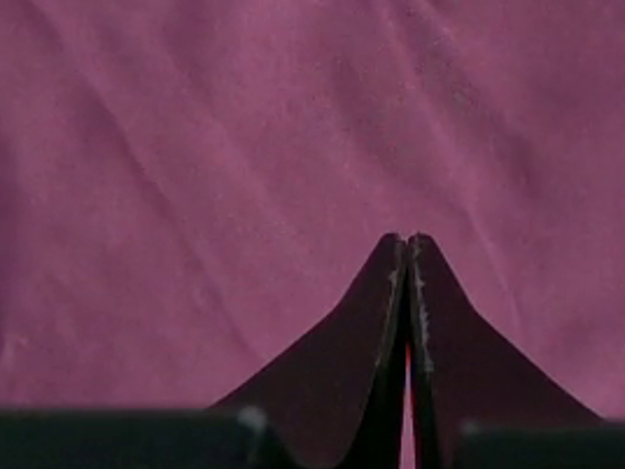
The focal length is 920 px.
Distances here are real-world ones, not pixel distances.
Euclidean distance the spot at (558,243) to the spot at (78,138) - 6 inches
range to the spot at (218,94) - 10 inches
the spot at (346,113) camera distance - 10 inches
